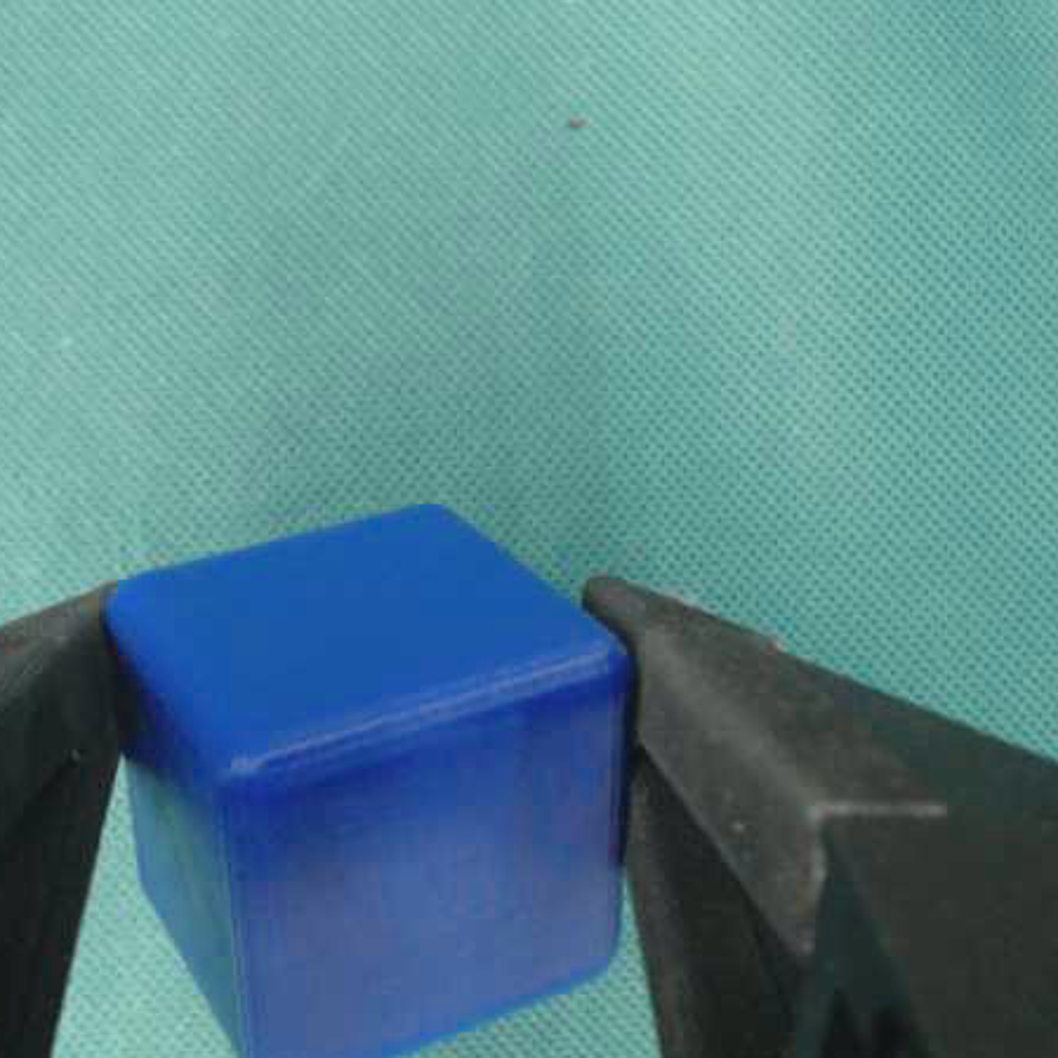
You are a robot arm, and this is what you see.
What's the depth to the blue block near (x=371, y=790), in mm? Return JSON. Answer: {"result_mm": 122}
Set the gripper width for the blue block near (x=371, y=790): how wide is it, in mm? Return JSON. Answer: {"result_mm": 47}
